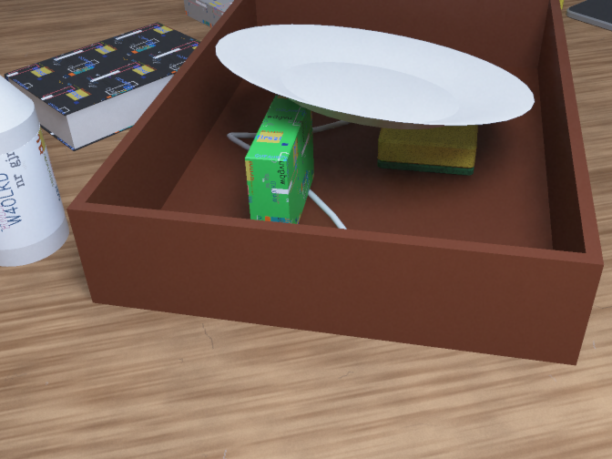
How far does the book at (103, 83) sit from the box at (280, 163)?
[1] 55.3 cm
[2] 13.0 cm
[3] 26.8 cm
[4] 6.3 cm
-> [3] 26.8 cm
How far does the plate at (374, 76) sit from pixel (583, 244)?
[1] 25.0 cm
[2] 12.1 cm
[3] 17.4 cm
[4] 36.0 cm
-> [1] 25.0 cm
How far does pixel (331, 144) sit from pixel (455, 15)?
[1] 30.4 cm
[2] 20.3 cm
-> [2] 20.3 cm
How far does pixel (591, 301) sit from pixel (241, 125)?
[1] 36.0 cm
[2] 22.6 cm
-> [1] 36.0 cm
